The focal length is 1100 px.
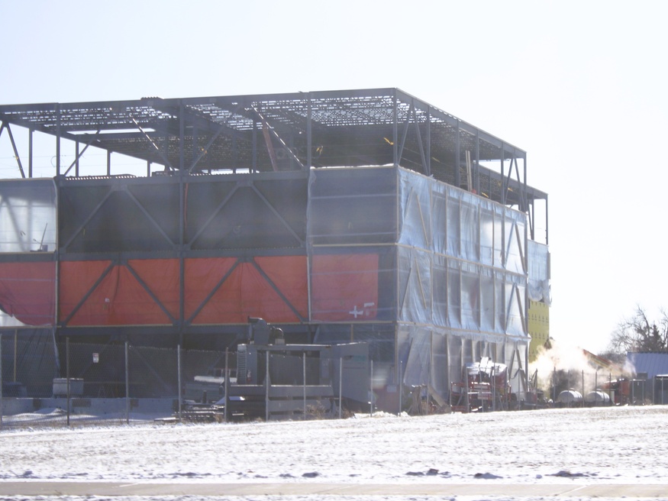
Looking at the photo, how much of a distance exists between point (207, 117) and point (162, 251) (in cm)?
815

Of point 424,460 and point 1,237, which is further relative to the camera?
point 1,237

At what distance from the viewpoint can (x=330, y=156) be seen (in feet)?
225

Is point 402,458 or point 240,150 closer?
point 402,458

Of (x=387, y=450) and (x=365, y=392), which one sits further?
(x=365, y=392)

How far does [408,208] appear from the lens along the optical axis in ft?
173

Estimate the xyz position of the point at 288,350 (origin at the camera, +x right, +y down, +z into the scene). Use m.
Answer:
(-1.73, 3.79, 41.46)

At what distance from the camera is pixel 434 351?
54768 mm

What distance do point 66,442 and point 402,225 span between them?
3045cm

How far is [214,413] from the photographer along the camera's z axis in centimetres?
3507

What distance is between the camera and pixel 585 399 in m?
65.9

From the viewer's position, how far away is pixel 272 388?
36208mm

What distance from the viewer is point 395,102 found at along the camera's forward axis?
52.1 metres

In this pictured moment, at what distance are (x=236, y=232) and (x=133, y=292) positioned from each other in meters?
6.00

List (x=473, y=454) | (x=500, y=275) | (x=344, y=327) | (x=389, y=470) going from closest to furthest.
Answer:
(x=389, y=470), (x=473, y=454), (x=344, y=327), (x=500, y=275)

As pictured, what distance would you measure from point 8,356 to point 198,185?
13.0 m

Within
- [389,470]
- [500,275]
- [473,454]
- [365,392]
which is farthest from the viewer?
[500,275]

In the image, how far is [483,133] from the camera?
6261 cm

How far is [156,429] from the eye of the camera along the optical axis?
29.0 m

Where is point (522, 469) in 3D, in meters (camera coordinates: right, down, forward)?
(2.66, 3.09, 15.46)

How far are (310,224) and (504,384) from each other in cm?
1353

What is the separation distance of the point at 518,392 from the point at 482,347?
4.02 metres

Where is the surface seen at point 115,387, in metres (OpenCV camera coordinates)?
(-10.33, 6.48, 52.01)
